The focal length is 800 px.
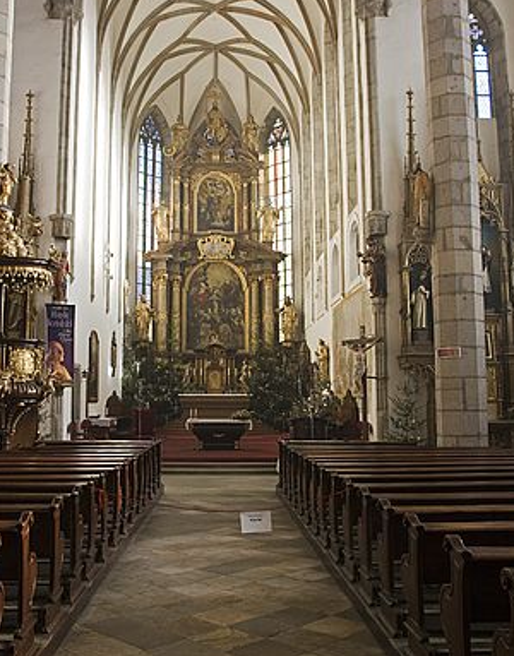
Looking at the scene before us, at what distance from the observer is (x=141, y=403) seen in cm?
2712

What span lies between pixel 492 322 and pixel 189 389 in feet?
56.2

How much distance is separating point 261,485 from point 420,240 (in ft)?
20.0

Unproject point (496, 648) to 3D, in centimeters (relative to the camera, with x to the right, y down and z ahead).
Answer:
(83, 111, 278)

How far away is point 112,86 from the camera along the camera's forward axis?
86.4ft

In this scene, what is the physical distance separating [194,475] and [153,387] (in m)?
13.0

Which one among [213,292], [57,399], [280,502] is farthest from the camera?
[213,292]

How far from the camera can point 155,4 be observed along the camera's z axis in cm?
2681

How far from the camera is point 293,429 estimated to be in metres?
20.0

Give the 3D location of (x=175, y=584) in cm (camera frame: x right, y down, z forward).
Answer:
(-60, 191, 603)

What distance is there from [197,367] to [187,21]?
13508 millimetres

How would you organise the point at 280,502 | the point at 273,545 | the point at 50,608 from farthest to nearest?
the point at 280,502 > the point at 273,545 > the point at 50,608

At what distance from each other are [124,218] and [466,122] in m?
22.1

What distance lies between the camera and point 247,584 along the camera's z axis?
237 inches

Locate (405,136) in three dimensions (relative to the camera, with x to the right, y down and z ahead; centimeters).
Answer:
(321, -416, 1721)

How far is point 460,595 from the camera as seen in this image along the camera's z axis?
317 centimetres

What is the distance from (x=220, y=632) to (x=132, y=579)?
1682 mm

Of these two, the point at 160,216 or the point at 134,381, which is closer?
the point at 134,381

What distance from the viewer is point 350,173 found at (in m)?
20.5

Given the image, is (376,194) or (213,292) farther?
(213,292)

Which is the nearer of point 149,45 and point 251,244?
point 149,45

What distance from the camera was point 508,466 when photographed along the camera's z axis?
7.07 meters

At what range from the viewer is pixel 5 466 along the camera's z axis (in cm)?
716
